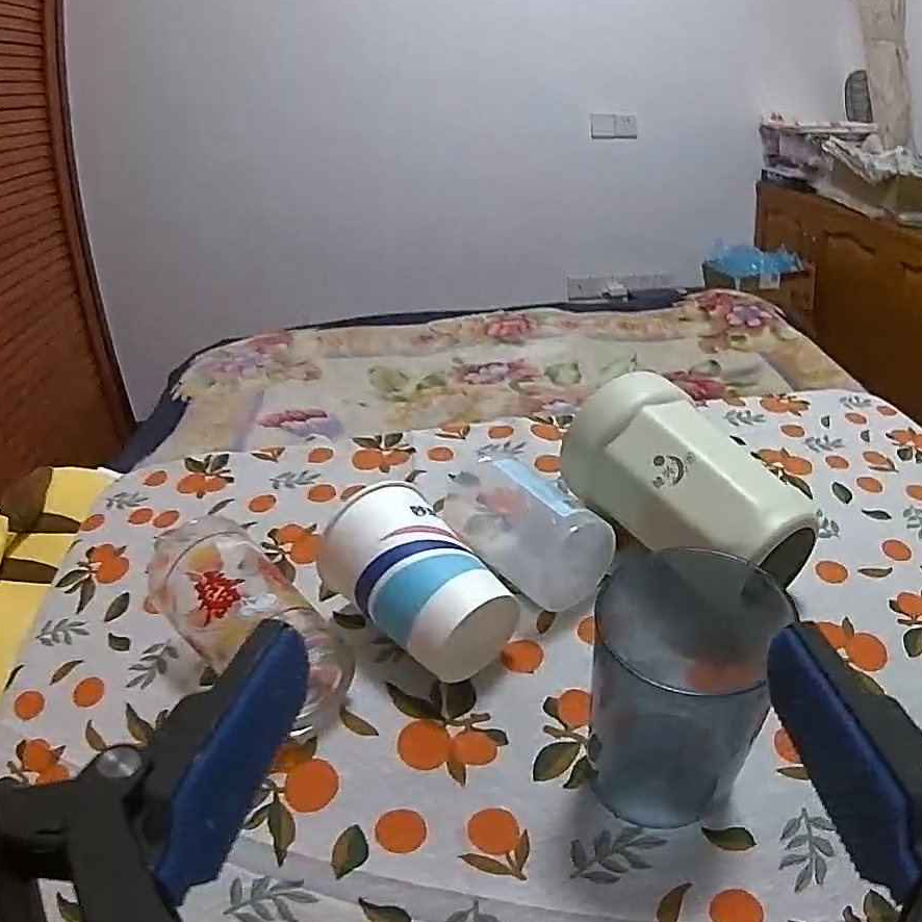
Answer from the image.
Prompt: Panning a tight window horizontally from the striped white cup @ x=427, y=591 toward the blue translucent cup @ x=687, y=619: is that a pan to the right or left?
Options: left | right
Response: right

Prompt: In the camera view, does sliding the striped white cup @ x=427, y=591 away from the blue translucent cup @ x=687, y=619 mean moving it left or right?
Options: right | left
Response: left

